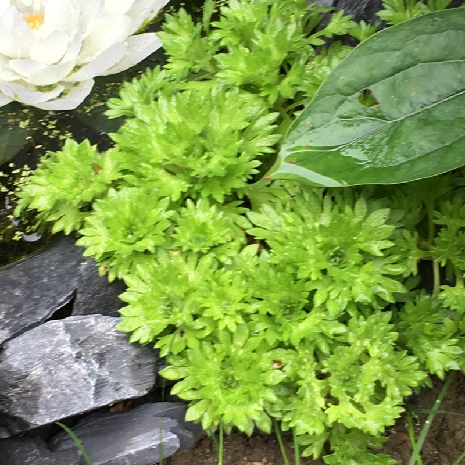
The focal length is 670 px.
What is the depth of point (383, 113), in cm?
36.2
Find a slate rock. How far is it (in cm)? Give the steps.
Position in the image: (96, 292)
Endpoints: (81, 249), (113, 316)
Apparent span = √((113 − 81)² + (316 − 249)²) = 74 px
Real span ≈ 4.6 cm
Distance = focal length × real span ÷ apparent span = 670 × 4.6 ÷ 74 = 41.6 cm
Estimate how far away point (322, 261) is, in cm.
38.0
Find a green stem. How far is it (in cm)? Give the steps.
Position in the image: (436, 279)
Endpoints: (436, 261), (436, 296)
Apparent span = 296 − 261 = 35 px
Real span ≈ 2.1 cm
Distance = focal length × real span ÷ apparent span = 670 × 2.1 ÷ 35 = 40.2 cm
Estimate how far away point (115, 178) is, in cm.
41.0
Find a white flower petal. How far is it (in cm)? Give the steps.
Position in the image: (42, 71)
Endpoints: (11, 67), (70, 72)
Apparent span = √((70 − 11)² + (72 − 67)²) = 59 px
Real span ≈ 3.7 cm
Distance = focal length × real span ÷ apparent span = 670 × 3.7 ÷ 59 = 42.0 cm
